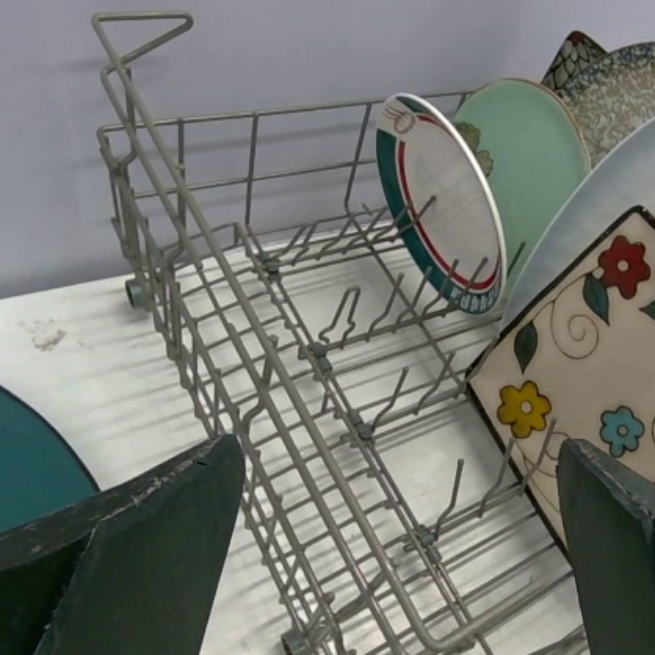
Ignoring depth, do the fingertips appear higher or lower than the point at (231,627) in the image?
higher
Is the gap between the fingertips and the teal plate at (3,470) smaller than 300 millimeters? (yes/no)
no
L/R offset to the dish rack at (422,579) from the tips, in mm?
right 7 millimeters
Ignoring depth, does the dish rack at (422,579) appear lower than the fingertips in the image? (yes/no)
yes
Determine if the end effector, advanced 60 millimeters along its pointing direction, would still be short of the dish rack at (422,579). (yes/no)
yes
